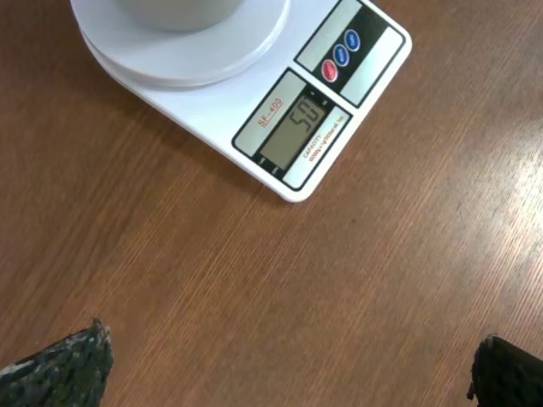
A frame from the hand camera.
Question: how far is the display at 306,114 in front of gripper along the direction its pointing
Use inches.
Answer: ~8 inches

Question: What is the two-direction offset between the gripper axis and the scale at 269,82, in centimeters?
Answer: left 2 centimeters, then up 4 centimeters

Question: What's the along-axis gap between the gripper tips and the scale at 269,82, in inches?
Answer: ~8 inches

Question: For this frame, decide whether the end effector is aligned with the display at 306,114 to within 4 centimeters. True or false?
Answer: true

